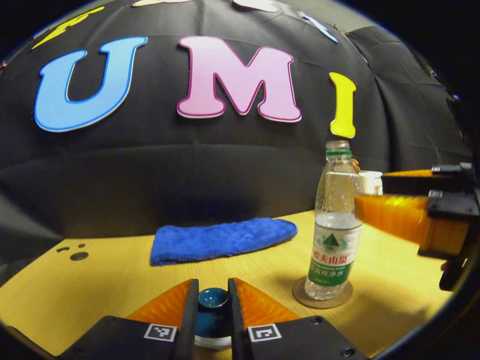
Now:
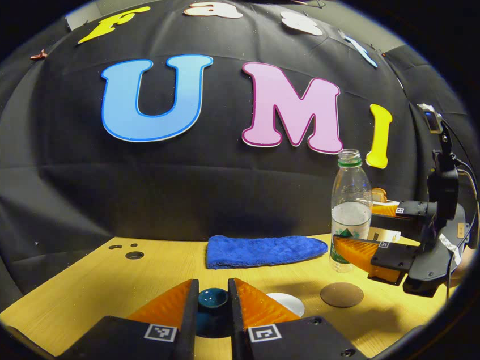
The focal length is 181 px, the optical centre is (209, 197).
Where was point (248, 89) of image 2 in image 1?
[185, 62]
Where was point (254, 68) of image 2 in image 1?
[192, 41]
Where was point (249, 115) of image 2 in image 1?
[185, 87]
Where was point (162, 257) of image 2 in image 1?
[106, 256]
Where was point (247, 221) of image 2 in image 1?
[198, 207]
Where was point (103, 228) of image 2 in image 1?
[52, 230]
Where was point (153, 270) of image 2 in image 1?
[96, 270]
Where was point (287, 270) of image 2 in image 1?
[248, 260]
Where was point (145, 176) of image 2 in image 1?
[78, 167]
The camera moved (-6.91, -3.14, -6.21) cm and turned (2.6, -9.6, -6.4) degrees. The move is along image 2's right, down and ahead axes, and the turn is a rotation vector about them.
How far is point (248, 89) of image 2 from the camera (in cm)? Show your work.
Same point in image 1: (185, 62)
Lens distortion: too large to triangulate
Depth by eye ~ 39.4 cm
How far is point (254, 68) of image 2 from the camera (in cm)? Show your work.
Same point in image 1: (192, 41)
Lens distortion: too large to triangulate
Depth by eye ~ 37.3 cm
